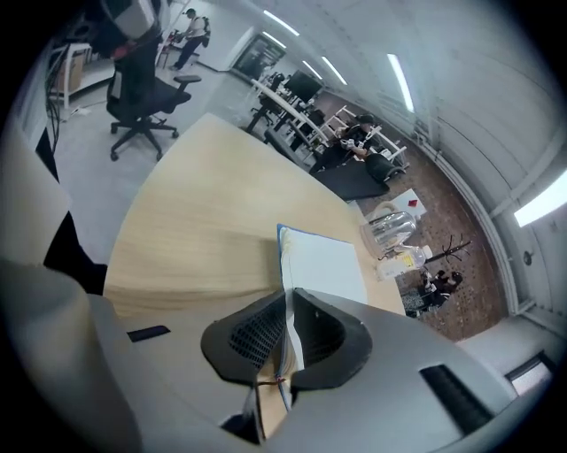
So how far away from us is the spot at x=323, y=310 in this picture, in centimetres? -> approximately 7.2 cm
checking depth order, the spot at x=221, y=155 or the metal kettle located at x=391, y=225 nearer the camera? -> the spot at x=221, y=155
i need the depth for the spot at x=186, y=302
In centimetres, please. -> approximately 8.5 cm
